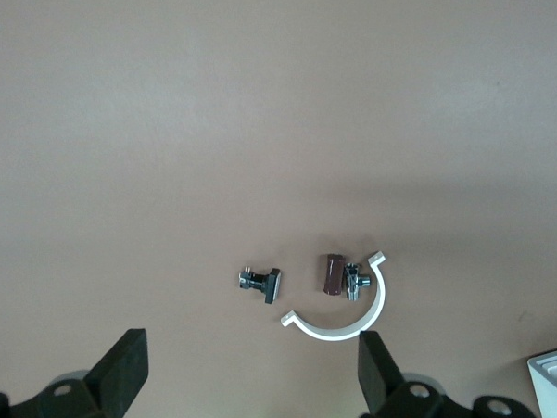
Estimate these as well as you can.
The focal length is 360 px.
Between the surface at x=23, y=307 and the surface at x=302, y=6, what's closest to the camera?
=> the surface at x=302, y=6
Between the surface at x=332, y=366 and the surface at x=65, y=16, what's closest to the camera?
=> the surface at x=65, y=16
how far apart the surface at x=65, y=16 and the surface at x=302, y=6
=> approx. 344 millimetres
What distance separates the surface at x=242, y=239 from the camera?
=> approx. 580 millimetres
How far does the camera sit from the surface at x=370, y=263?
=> approx. 566 millimetres
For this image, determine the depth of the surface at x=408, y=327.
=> approx. 606 millimetres
